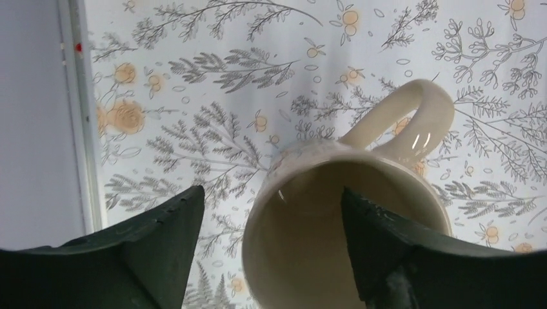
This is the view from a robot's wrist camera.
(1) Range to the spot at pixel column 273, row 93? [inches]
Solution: 9.6 in
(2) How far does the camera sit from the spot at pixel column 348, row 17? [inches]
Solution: 9.1 in
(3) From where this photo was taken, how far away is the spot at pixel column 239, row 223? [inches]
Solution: 10.4 in
